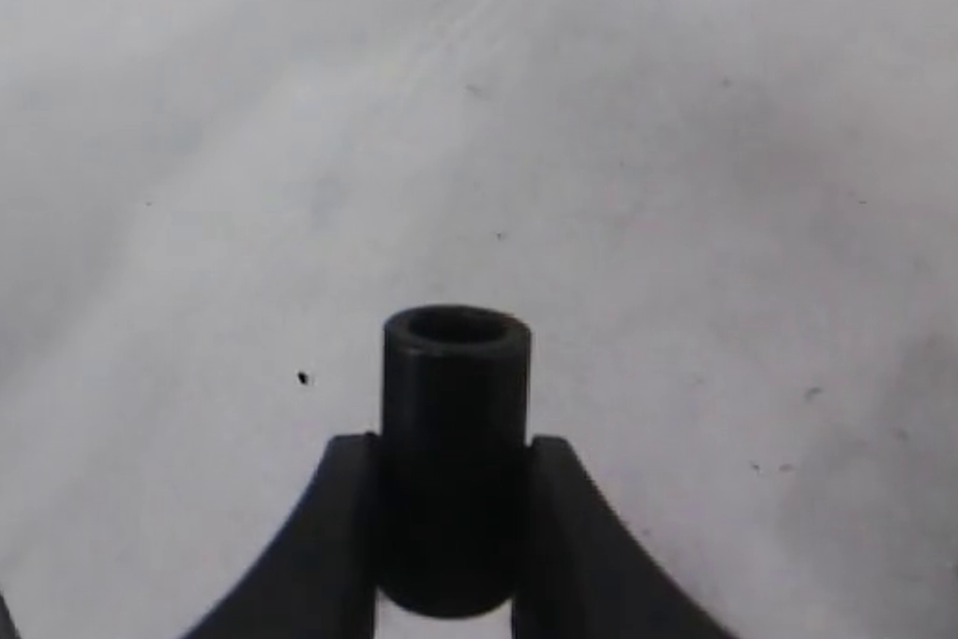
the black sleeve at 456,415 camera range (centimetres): 11
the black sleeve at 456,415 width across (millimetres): 17
